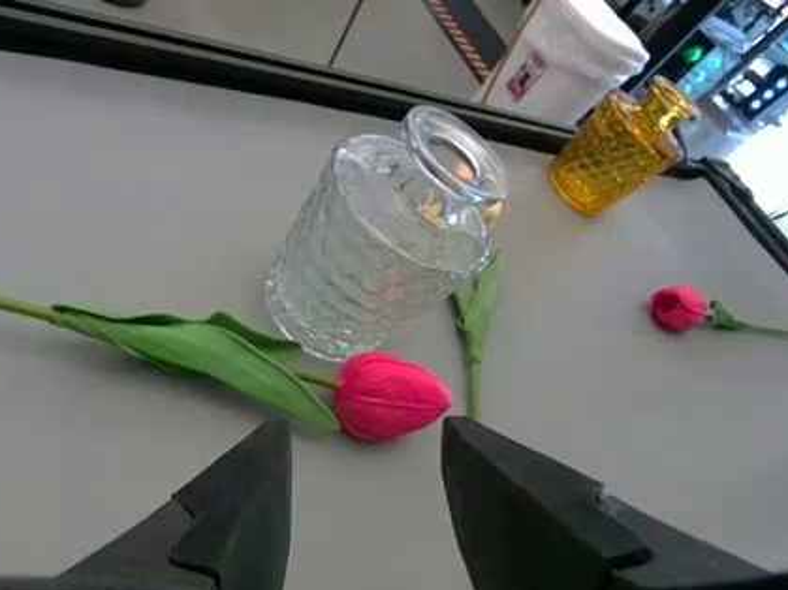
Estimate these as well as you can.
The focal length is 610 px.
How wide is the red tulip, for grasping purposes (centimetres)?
4.5 cm
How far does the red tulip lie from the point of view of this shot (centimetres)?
24.2 cm
